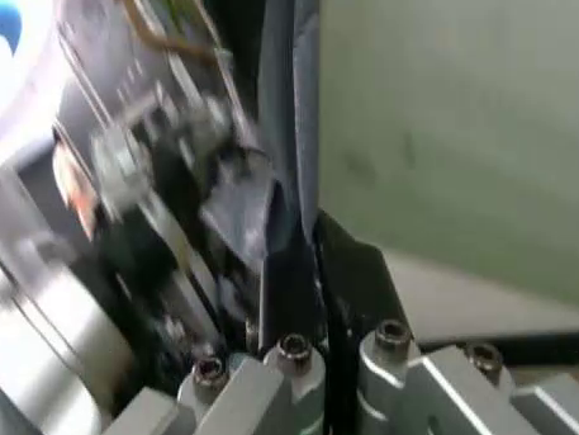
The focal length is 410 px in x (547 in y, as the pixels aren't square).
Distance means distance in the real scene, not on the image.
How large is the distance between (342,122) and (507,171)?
25.8cm

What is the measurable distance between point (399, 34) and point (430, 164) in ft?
0.50

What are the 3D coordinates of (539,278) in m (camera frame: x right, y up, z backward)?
(0.354, -0.065, -0.597)

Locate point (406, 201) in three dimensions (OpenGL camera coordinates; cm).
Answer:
(19.1, 1.9, -69.0)

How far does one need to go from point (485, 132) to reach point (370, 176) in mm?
202

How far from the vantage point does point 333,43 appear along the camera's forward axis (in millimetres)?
650

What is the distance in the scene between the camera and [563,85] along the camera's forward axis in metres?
0.48

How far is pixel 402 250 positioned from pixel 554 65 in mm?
329

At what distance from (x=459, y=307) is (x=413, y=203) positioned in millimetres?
162

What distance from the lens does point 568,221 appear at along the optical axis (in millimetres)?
539

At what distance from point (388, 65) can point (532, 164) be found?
0.21 meters

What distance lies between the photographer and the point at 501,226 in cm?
60.1

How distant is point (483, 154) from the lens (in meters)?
0.57

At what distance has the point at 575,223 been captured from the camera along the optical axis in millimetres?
534

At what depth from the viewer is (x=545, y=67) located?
0.48 meters

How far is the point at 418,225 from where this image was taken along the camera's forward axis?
0.69 m

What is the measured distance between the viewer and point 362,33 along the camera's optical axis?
61.3cm

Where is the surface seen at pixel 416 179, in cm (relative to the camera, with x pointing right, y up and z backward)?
(19.8, 4.4, -66.0)
